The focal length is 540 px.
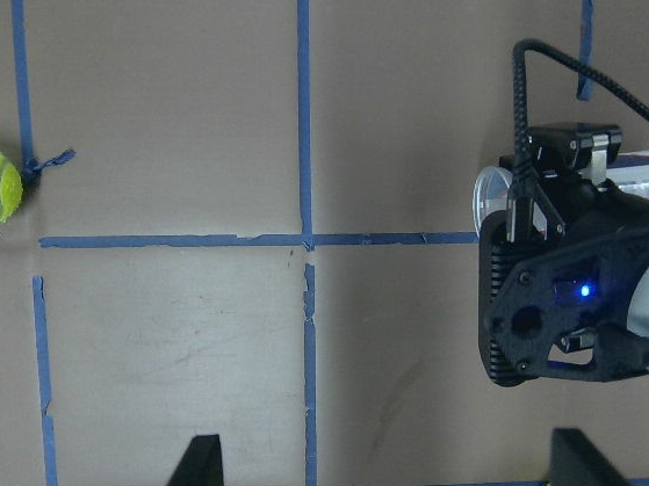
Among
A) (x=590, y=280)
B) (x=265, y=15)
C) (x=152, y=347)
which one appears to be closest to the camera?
(x=590, y=280)

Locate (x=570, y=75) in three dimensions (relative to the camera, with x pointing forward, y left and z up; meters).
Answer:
(0.468, -0.216, 0.147)

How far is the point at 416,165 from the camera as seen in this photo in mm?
477

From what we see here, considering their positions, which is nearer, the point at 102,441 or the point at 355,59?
the point at 355,59

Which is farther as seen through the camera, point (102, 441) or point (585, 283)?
point (102, 441)

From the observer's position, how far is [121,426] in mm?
503

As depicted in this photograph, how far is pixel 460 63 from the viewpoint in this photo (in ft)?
1.54

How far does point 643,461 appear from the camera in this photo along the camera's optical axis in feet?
1.65

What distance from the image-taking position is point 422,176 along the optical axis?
47.8 cm

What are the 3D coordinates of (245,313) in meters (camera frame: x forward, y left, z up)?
(0.492, 0.072, -0.065)

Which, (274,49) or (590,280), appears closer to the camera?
(590,280)

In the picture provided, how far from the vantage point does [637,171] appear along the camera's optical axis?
400 millimetres

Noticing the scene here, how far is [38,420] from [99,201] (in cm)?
21.3

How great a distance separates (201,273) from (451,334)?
0.770 feet

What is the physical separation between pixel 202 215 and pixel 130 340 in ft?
0.44

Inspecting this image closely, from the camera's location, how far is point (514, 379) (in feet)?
0.88

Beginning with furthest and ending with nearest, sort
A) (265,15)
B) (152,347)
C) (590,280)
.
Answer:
(152,347), (265,15), (590,280)

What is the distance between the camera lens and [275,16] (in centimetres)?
46.5

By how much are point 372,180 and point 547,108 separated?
167mm

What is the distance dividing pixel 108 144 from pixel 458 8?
0.33 m

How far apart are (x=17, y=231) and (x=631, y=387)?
58.0 cm

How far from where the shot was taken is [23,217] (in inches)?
19.08

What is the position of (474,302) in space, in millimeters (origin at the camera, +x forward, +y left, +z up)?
(489, -137, -54)
